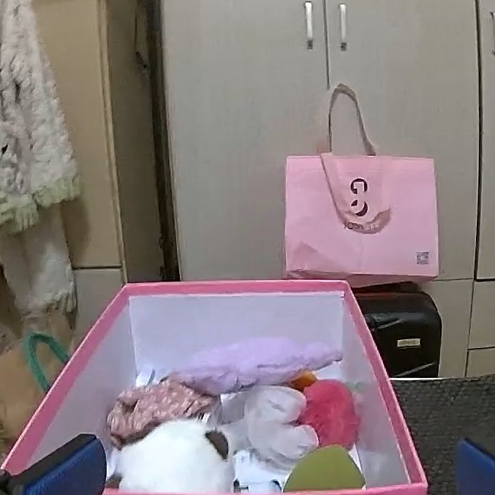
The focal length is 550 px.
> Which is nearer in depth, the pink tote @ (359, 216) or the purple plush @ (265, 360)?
purple plush
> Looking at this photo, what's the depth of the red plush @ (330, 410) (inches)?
16.1
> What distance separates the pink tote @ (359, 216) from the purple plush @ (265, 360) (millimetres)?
739
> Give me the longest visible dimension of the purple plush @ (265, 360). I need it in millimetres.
126
